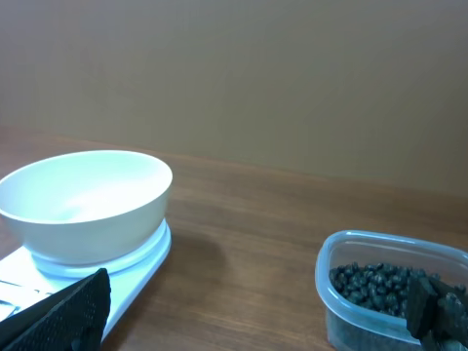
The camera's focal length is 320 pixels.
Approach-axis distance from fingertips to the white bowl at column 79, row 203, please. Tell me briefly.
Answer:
265mm forward.
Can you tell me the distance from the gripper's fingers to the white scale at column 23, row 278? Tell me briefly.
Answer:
Close to 322mm.
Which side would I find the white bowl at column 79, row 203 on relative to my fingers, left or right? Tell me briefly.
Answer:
My answer: left.
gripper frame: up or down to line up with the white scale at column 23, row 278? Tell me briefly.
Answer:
It's down in the gripper's frame.
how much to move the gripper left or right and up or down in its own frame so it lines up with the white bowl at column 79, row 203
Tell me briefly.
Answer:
It's 229mm left and 121mm down in the gripper's frame.
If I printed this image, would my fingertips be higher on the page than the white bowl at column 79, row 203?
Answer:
No.
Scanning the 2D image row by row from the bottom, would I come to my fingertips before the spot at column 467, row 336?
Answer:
No.
